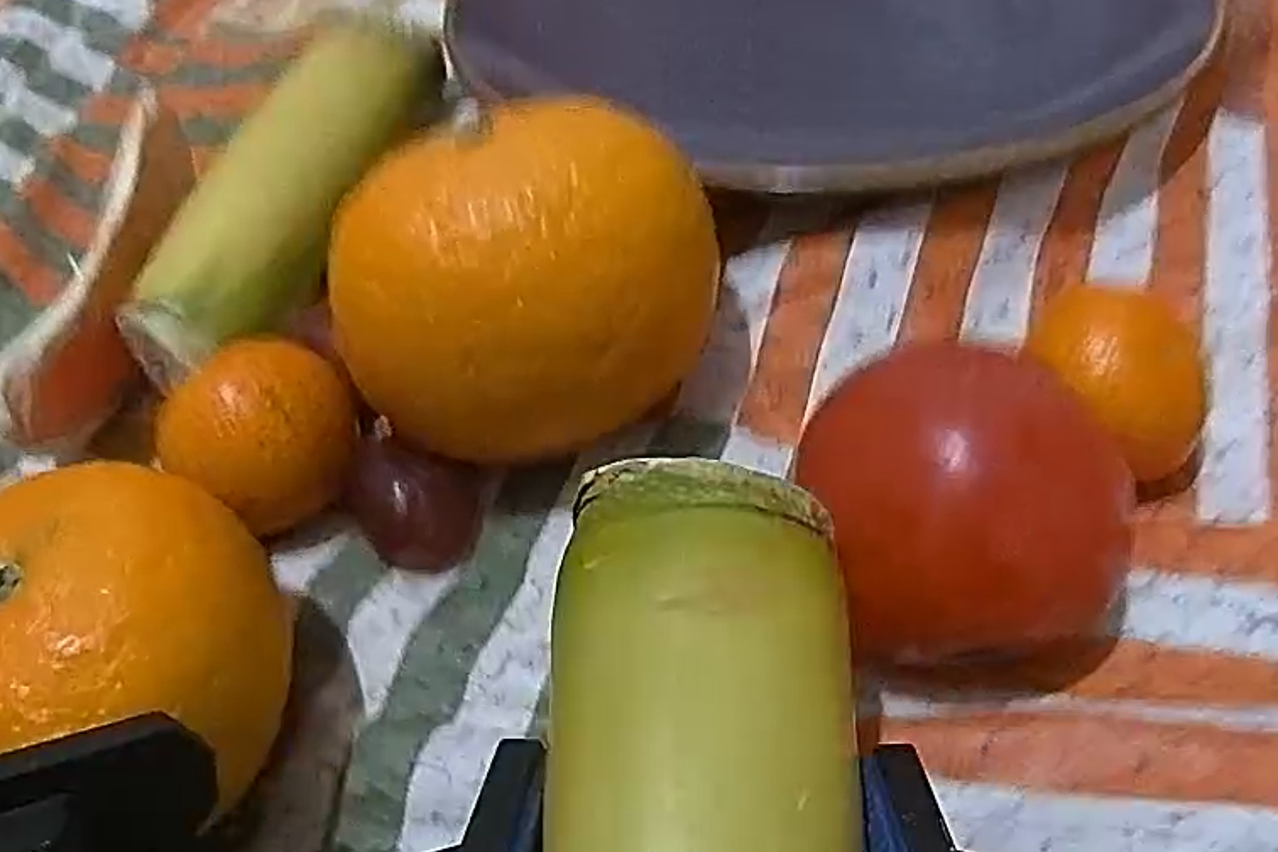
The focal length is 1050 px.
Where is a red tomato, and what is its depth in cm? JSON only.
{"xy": [976, 497], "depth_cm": 13.0}
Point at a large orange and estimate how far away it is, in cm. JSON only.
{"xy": [524, 269], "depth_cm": 14.9}
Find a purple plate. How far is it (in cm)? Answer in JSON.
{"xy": [854, 2], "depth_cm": 24.0}
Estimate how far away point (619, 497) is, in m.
0.118
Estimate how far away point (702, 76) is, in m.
0.231
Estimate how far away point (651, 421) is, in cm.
18.3
